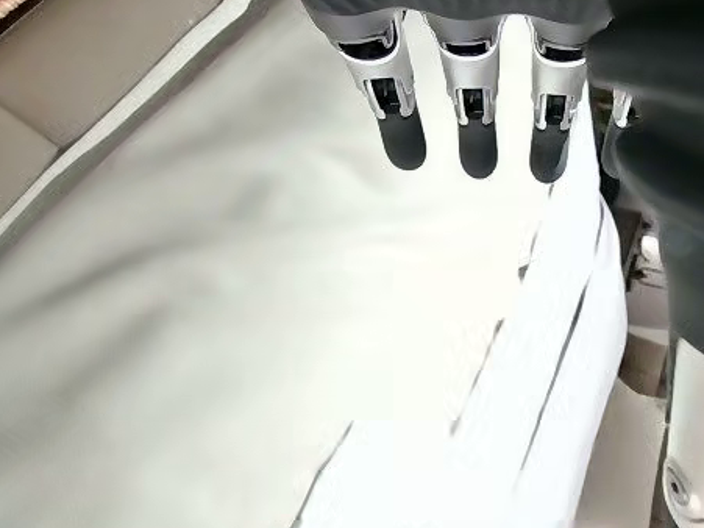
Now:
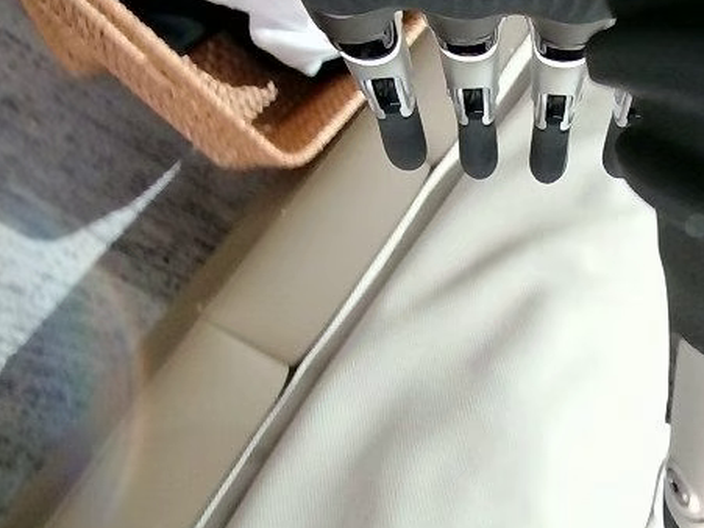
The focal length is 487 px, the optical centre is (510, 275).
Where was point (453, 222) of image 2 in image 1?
[68, 232]
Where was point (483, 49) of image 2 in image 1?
on the gripper
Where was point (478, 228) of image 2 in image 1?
[96, 242]
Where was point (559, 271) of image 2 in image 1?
[184, 294]
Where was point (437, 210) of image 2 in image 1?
[56, 214]
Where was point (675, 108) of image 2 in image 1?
on the gripper
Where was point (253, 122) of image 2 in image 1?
out of view
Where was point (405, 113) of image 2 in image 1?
on the gripper
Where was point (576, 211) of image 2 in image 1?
[215, 230]
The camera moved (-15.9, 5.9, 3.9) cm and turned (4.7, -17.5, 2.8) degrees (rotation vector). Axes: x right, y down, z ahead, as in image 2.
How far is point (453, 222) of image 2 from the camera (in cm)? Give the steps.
Same point in image 1: (68, 232)
Lens distortion: small
With the camera's turn undone = (68, 232) rotated by (-4.7, 17.5, -2.8) degrees = (286, 291)
Parallax in x = 286 - 453 = -167 px
Pixels from centre = 286 - 510 = -224 px
Depth = (focal length × move right - pixels from centre × move ahead) / parallax = (487 × (-15.9) - (-224) × 3.9) / (-167) = (-7743.3 - (-873.6)) / (-167) = -6869.7 / (-167) = 41.1 cm
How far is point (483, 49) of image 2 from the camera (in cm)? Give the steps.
Same point in image 1: it moves with the camera, so can't triangulate
Depth by eye ≈ 13.0 cm
